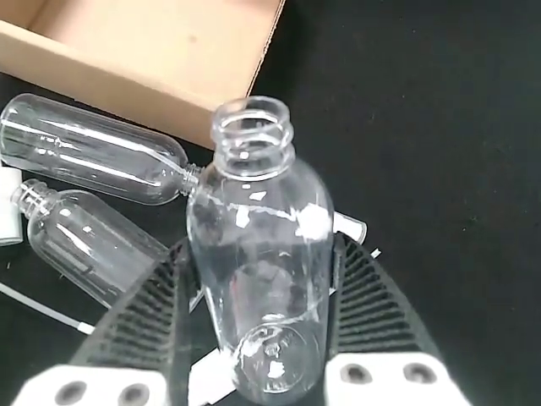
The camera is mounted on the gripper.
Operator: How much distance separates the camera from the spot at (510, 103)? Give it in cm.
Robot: 31.7 centimetres, roughly.
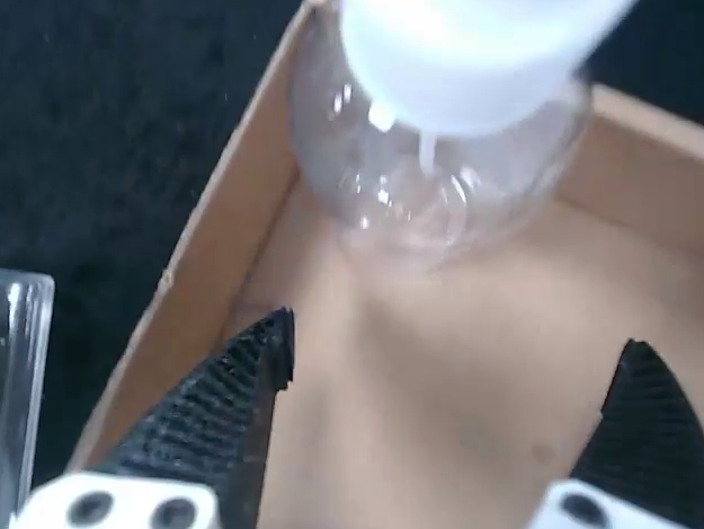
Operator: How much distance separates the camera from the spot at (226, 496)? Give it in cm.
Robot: 8.2 centimetres, roughly.
